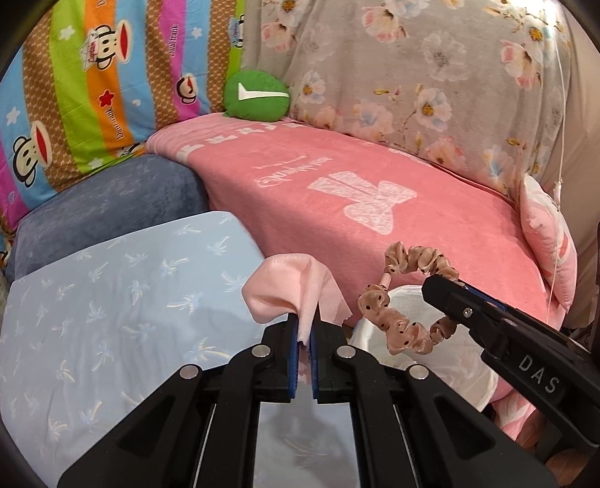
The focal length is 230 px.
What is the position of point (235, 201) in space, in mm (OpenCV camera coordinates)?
(-168, -111, 590)

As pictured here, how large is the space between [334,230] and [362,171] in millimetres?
299

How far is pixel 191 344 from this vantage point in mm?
260

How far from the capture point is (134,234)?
0.40 m

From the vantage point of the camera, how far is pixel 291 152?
709 millimetres

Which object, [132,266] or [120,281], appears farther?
[132,266]

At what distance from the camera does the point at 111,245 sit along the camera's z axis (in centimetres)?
36.7

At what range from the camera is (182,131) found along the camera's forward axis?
0.80 m

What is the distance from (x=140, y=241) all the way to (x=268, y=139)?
57.6 cm

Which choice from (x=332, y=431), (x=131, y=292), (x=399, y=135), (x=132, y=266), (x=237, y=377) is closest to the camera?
(x=237, y=377)

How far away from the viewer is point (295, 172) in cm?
57.9

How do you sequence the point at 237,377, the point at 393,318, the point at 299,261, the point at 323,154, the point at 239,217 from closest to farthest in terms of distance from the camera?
the point at 237,377 → the point at 299,261 → the point at 393,318 → the point at 239,217 → the point at 323,154

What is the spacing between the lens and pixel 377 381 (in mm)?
61

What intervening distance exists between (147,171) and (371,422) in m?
0.87

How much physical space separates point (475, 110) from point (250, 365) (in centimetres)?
98.9

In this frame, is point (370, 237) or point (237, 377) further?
point (370, 237)

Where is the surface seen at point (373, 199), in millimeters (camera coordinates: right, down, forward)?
(170, -103, 517)

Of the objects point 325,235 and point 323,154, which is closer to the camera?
point 325,235

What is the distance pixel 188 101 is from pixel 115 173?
1.501ft

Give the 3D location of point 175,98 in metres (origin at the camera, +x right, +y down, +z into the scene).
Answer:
(-0.547, -0.634, 0.774)

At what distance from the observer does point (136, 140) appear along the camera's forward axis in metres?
0.74

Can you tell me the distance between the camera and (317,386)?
0.07 metres

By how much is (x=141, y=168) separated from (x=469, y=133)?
4.043ft
